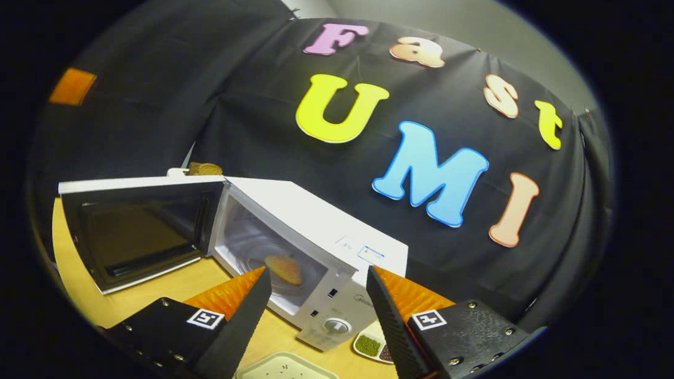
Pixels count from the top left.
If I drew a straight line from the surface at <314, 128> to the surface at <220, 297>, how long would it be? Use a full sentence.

The estimated distance from the surface at <220, 297> to the surface at <314, 128> is 0.649 metres.

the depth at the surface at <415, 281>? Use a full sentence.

The distance between the lens and the surface at <415, 281> is 0.547 metres.

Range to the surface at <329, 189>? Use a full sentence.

In this image, the depth of the surface at <329, 189> is roughly 0.649 metres.

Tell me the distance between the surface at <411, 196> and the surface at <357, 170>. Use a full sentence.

The vector from the surface at <411, 196> to the surface at <357, 170> has a length of 0.196 metres.

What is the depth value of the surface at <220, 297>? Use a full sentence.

The surface at <220, 297> lies at roughly 0.083 metres from the camera.

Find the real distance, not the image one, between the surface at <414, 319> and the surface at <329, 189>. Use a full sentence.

The real-world distance between the surface at <414, 319> and the surface at <329, 189> is approximately 0.590 metres.

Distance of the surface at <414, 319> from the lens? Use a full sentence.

In camera coordinates, the surface at <414, 319> has a depth of 0.066 metres.

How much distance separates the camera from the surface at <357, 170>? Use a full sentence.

The surface at <357, 170> sits 0.623 metres from the camera.

